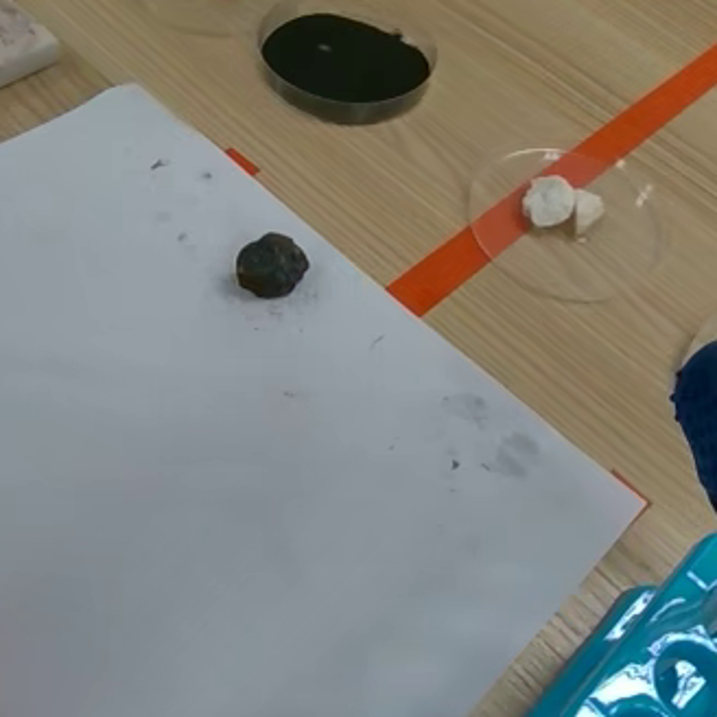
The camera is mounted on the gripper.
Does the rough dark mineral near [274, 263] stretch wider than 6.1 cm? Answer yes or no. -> No
